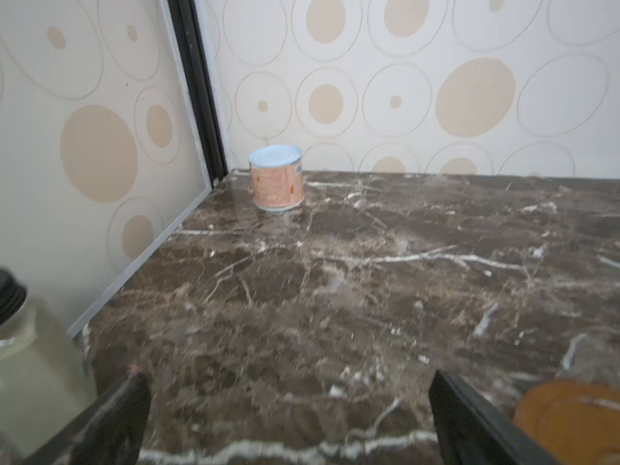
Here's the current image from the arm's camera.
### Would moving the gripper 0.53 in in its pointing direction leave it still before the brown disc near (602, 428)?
Yes.

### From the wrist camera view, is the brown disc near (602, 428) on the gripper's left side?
No.

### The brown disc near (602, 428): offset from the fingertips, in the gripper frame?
Right: 6.9 in, down: 3.2 in and forward: 1.3 in.

